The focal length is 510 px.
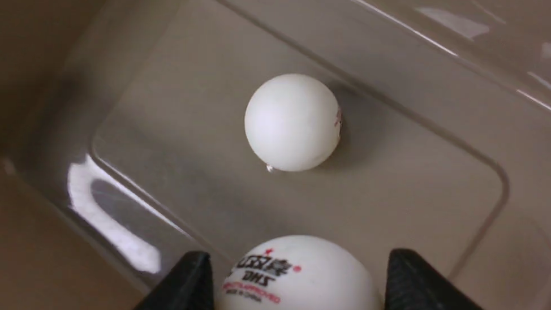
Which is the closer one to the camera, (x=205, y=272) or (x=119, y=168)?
(x=205, y=272)

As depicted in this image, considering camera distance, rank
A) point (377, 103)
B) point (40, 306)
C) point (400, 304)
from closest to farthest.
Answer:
1. point (400, 304)
2. point (40, 306)
3. point (377, 103)

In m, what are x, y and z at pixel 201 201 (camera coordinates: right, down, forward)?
(-0.035, 0.022, 0.243)

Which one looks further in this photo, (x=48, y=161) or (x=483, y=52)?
(x=48, y=161)

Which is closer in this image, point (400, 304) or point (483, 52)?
point (400, 304)

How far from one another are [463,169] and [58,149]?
198 millimetres

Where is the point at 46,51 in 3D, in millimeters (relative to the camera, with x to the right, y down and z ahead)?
(-114, -51, 257)

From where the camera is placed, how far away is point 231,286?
0.110 meters

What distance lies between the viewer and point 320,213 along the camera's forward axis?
0.229m

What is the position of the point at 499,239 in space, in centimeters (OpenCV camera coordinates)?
(9.3, 3.5, 21.1)

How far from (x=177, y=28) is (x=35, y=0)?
66mm

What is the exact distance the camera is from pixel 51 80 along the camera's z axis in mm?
268

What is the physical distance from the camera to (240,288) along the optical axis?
10.8 cm

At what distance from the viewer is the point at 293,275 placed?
0.106 m

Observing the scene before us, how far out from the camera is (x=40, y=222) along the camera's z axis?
0.244 meters

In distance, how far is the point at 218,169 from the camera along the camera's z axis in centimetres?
24.4

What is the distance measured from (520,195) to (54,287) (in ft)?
0.637

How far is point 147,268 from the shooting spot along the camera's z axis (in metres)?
0.244

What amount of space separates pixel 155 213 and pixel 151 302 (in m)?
0.159

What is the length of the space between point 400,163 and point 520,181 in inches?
1.93

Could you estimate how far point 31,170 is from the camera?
10.55 inches

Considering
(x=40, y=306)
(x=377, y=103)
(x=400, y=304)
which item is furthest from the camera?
(x=377, y=103)

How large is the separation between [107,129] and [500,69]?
7.41 inches
